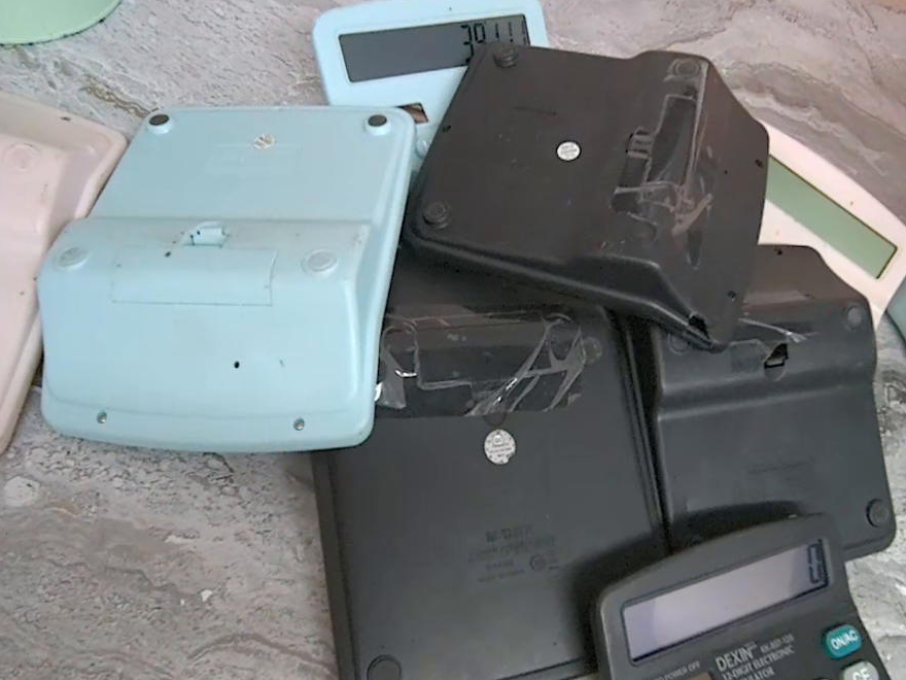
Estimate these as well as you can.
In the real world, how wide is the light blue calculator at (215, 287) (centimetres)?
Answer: About 11.3cm
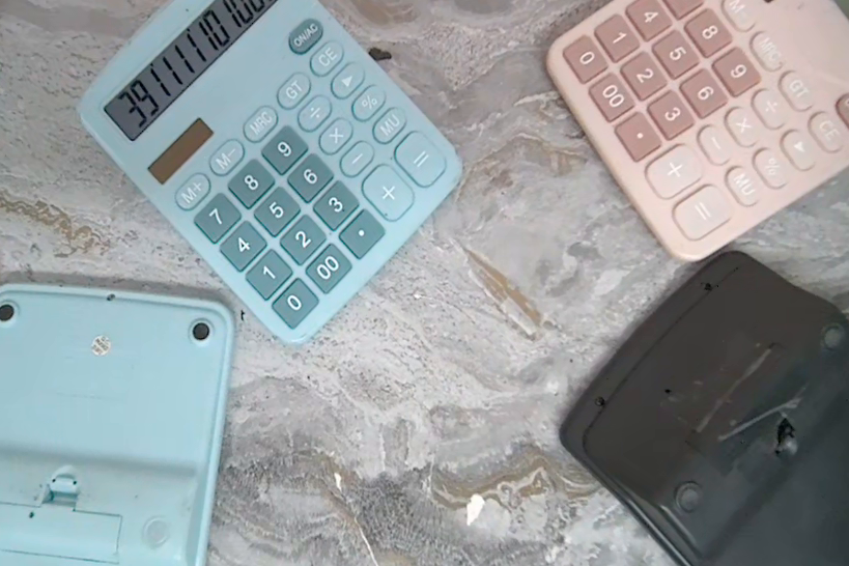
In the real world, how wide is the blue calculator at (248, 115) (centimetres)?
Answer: About 14.4cm
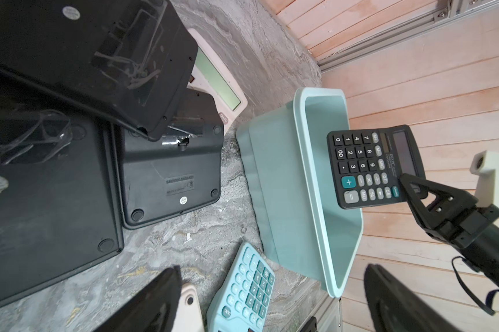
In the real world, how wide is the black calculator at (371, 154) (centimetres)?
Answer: About 14.7cm
